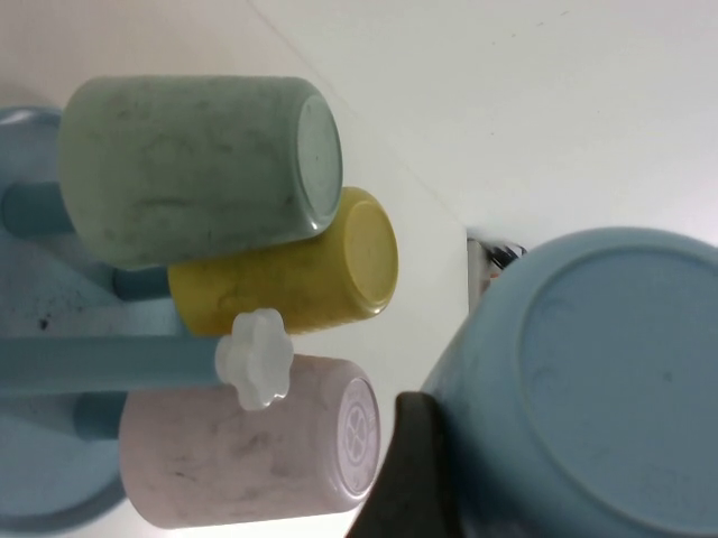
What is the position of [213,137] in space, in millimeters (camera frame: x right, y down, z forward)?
(-47, -47, 225)

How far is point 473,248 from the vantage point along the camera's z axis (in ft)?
3.537

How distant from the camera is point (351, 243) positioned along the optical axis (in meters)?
0.273

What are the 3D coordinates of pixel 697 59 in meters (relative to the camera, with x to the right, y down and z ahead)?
(0.277, -0.177, 0.553)

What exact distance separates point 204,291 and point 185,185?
7.4cm

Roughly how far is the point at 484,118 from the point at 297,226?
482 mm

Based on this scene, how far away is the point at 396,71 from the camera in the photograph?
1.961 feet

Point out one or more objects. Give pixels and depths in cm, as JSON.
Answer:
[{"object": "white knob", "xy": [255, 360], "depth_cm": 20.7}, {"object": "pale green cup", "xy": [192, 168], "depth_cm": 22.8}, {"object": "pink cup", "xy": [248, 447], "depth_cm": 25.3}, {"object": "yellow cup", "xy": [285, 276], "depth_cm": 27.6}]

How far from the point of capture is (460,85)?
0.616 m

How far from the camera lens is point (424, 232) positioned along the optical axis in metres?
0.889

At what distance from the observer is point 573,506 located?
0.097 m

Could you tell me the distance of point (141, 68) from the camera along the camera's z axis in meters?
0.409

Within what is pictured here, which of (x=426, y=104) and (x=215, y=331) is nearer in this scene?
(x=215, y=331)

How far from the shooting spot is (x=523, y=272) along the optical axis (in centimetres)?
11.4

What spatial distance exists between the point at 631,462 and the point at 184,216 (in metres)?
0.178

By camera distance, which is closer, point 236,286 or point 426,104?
point 236,286

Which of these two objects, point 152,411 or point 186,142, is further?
point 152,411

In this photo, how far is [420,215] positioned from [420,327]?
14.9 cm
